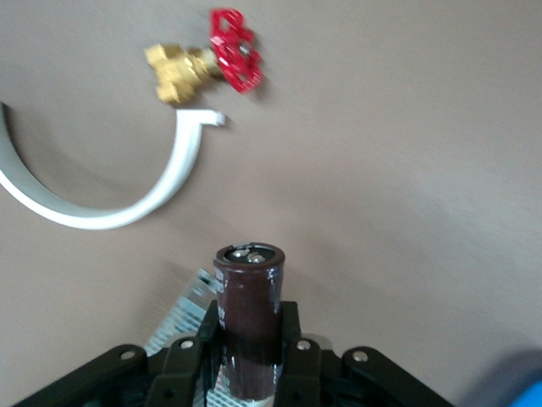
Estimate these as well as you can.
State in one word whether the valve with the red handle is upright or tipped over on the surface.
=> Tipped
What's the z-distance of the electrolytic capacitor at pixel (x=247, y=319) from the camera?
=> 13.1 centimeters
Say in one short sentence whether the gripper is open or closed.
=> The gripper is closed around an object.
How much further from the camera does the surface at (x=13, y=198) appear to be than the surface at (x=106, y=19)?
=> 3.7 centimeters
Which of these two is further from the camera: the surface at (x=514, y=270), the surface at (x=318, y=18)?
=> The surface at (x=514, y=270)
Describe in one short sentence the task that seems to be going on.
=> The gripper seems to be picking up or moving a dark brown cylindrical component.
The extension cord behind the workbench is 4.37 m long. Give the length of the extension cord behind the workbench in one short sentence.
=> The extension cord is 4.37 m long.
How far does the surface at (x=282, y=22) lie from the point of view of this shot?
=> 22.7 centimeters
